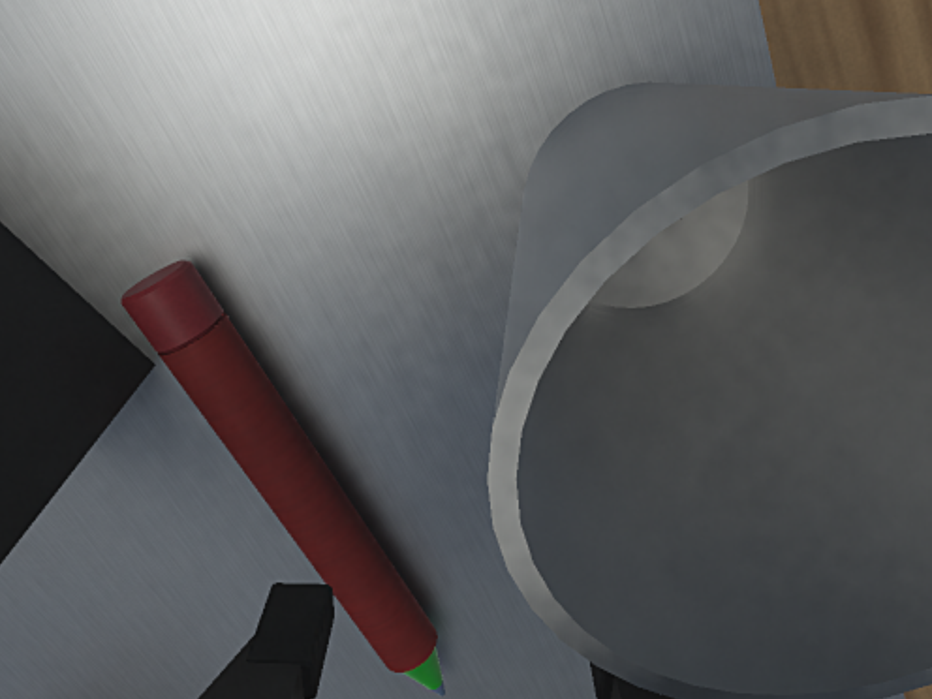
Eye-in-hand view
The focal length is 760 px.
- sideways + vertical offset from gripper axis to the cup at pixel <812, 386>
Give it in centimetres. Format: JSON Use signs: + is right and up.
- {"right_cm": 6.1, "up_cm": 2.8}
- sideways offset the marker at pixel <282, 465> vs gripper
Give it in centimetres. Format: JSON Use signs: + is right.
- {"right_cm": -4.3}
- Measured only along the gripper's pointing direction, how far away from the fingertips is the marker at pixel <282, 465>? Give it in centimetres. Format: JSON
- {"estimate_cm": 5.9}
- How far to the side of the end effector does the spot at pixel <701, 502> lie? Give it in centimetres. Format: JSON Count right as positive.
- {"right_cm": 3.9}
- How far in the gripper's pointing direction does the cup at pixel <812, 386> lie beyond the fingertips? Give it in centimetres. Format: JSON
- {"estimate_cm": 2.4}
